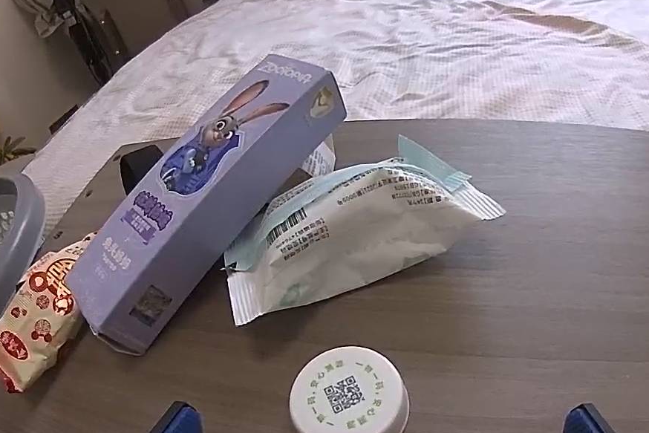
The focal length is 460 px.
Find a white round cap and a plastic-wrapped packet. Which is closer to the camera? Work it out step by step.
White round cap: at (348, 400), depth ~ 14.3 cm
Plastic-wrapped packet: at (344, 229), depth ~ 16.9 cm
Compare the depths: 14.3 < 16.9
Closer to the camera: white round cap
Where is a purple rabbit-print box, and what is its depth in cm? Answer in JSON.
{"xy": [180, 220], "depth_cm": 16.6}
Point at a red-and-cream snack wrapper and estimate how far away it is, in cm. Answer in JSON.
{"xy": [43, 316], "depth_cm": 17.4}
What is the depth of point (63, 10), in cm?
103.4
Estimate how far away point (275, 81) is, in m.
0.191
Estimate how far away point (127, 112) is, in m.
0.610
